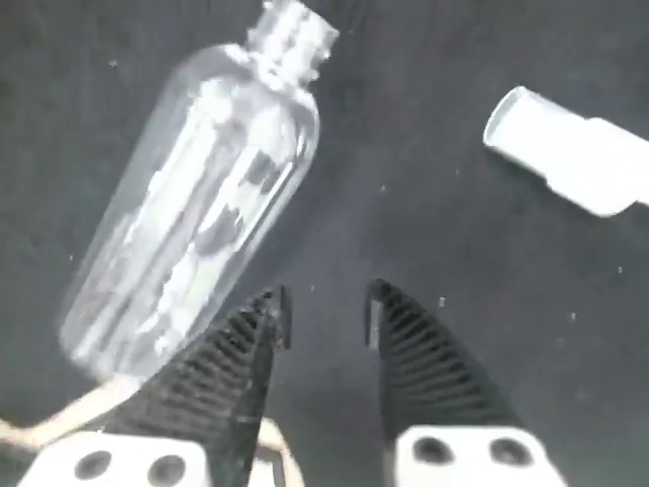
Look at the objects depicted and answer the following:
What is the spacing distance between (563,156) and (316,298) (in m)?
0.09

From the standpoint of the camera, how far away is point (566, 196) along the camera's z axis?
0.466 feet

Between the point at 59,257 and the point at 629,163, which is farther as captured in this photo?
the point at 59,257

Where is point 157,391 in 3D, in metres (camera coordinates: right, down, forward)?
(-0.032, 0.030, 0.092)

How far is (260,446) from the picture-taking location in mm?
198

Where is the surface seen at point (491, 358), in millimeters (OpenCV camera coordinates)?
(66, 46, 175)

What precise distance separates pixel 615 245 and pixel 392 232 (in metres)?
0.07

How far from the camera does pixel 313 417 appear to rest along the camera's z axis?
0.619 ft

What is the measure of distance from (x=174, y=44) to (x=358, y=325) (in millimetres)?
111

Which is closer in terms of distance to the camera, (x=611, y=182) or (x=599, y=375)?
(x=611, y=182)

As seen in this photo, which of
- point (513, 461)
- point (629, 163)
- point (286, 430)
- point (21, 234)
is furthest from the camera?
point (286, 430)

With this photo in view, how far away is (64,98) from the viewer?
0.14 metres

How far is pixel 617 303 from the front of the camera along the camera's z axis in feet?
0.54

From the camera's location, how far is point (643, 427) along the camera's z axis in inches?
7.27

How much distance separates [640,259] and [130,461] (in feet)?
0.54

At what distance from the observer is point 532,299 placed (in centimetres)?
16.5

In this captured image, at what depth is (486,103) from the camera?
0.14 meters

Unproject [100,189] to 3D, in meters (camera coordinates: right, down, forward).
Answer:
(-0.071, -0.016, 0.151)

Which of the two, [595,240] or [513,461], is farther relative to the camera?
[595,240]

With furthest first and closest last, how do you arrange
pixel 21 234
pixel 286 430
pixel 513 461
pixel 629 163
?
pixel 286 430 → pixel 21 234 → pixel 629 163 → pixel 513 461

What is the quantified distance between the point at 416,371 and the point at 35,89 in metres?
0.13

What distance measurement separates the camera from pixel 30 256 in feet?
0.53
